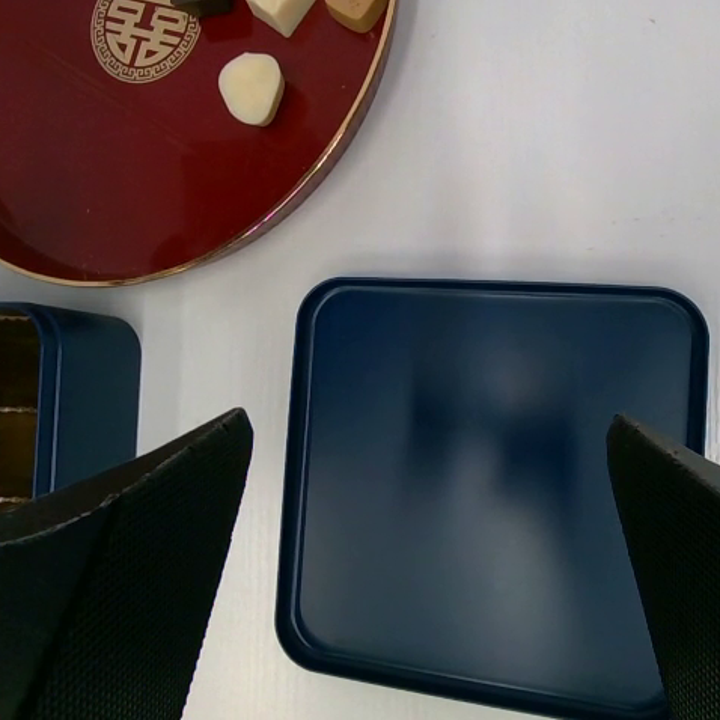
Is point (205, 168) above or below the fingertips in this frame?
Above

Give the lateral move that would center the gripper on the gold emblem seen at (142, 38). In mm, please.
Left 159 mm

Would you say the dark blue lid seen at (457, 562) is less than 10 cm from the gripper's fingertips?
No

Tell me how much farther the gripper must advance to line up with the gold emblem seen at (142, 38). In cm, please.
25.5 cm

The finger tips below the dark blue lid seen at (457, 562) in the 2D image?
No

